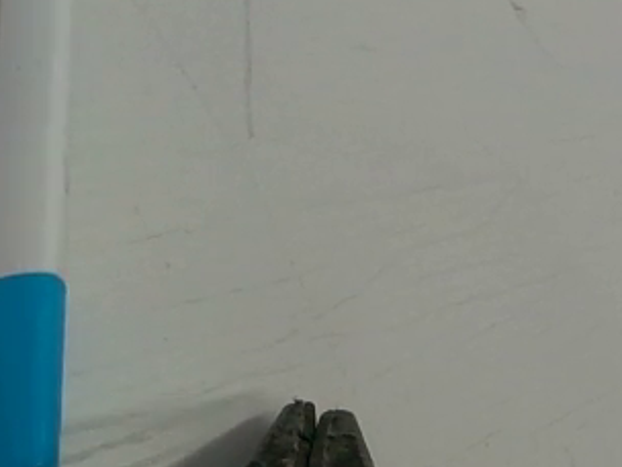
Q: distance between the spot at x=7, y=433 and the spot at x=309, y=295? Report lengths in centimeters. 6.8
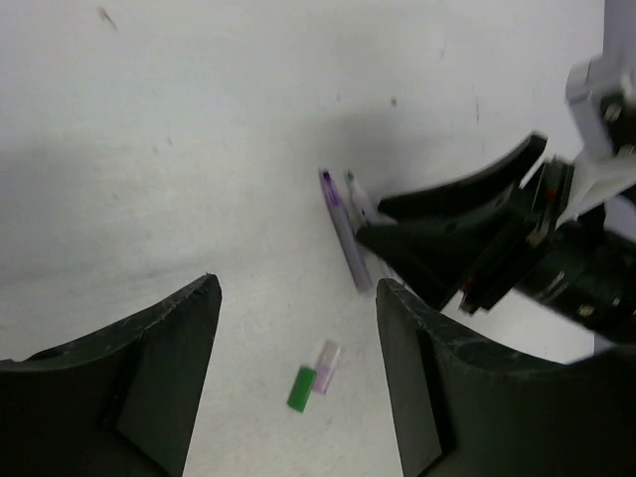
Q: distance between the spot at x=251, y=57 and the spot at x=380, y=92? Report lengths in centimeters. 11.0
